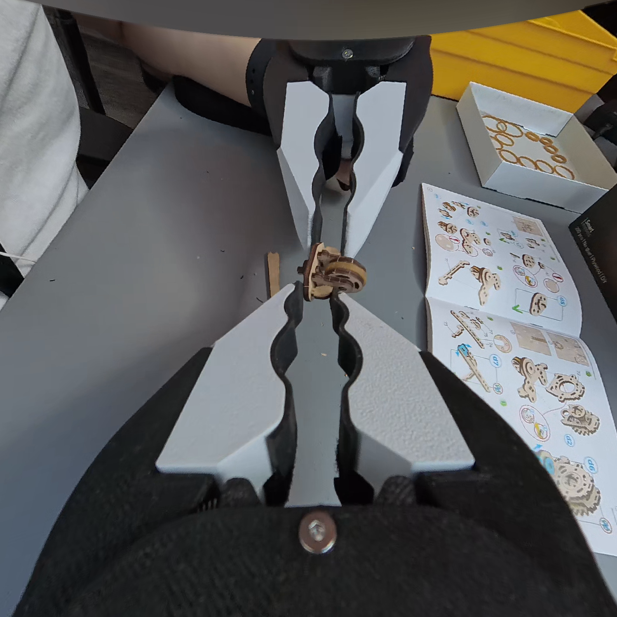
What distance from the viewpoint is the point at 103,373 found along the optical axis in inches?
7.01

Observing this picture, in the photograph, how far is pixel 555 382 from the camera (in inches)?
8.76

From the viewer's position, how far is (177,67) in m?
0.305

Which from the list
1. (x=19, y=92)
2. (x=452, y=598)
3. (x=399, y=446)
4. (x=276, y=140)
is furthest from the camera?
(x=19, y=92)

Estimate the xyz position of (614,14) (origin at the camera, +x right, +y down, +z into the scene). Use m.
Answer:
(2.022, -1.930, 1.992)

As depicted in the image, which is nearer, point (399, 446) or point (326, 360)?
point (399, 446)

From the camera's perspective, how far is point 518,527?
2.04 inches

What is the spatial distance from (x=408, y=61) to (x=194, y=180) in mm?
182

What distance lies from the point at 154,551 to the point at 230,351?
5.2cm

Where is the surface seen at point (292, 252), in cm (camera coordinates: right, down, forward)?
(-1.1, -4.4, 25.0)

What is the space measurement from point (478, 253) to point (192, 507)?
0.291 meters

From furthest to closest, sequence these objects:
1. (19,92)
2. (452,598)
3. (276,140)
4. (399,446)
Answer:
1. (19,92)
2. (276,140)
3. (399,446)
4. (452,598)

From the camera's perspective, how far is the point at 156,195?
0.254m

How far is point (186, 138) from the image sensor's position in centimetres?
29.7

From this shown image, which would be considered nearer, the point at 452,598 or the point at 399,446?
the point at 452,598

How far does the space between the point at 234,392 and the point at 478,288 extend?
0.790 ft

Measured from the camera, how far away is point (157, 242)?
0.231 metres

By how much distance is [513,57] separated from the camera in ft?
1.347

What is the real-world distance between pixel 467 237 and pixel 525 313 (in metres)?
0.084

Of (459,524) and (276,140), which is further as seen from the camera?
(276,140)

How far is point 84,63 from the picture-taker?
0.676 meters

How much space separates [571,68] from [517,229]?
30.6 cm

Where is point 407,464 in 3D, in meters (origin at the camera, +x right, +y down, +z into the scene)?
(0.021, 0.032, 0.062)
